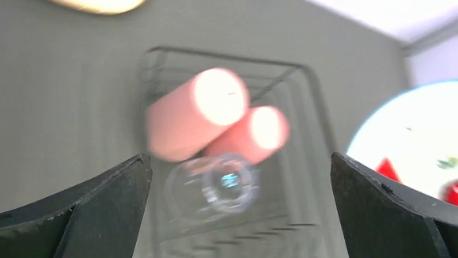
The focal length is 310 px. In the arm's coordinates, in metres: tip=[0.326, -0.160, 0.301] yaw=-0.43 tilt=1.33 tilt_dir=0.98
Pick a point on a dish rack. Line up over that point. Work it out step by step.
Dish rack: pixel (266, 256)
Spot straight below the gripper: (119, 216)
Error right in the image ≈ 0.215 m
Error up in the image ≈ -0.045 m
Image right, in the arm's axes = (cos(yaw), sin(yaw)) = (cos(-0.43), sin(-0.43)) = (0.909, -0.417)
Image up, in the arm's axes = (-sin(yaw), cos(yaw)) = (0.417, 0.909)
Move = error right × image right + error up × image up = 0.215 × (0.909, -0.417) + (-0.045) × (0.417, 0.909) = (0.177, -0.131) m
New position = tip + move = (0.326, -0.160) + (0.177, -0.131) = (0.503, -0.291) m
Length of the move = √(0.177² + (-0.131)²) = 0.220 m
Lined up before moving (within 0.02 m)? 0.220 ≥ 0.02, so no
